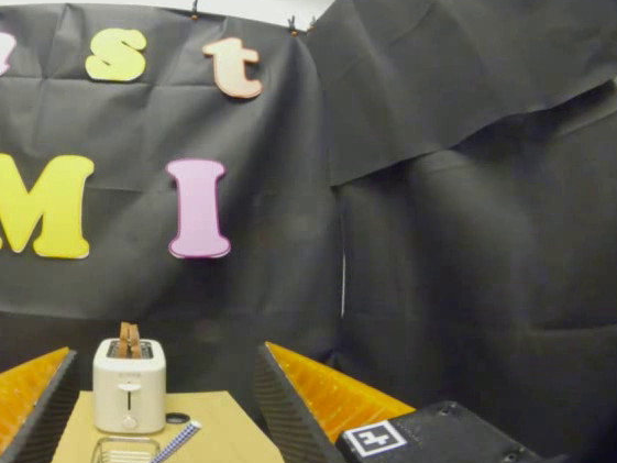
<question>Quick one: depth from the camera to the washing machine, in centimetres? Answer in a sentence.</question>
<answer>I'd need a view that shows the washing machine, and this one doesn't.</answer>
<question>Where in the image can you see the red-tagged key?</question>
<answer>There isn't a red-tagged key in this view.</answer>
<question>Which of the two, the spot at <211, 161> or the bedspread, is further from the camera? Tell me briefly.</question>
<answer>I can't spot any bedspread.</answer>
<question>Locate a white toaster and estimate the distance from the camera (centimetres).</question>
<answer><129, 386>, 43.8 centimetres</answer>
